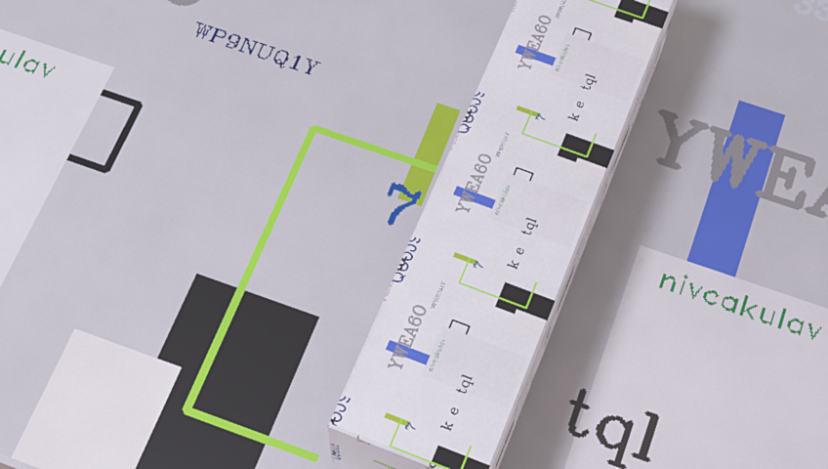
In this image, pixel (270, 8) is behind pixel (472, 407) by roughly 0.099 m.
The z-distance from the camera to pixel (388, 266) is 0.481 m.
Looking through the camera, pixel (652, 2) is about 0.472 m away.
From the lens, pixel (579, 48) is about 0.466 m away.
From where the picture was taken, pixel (480, 288) is about 0.433 m away.
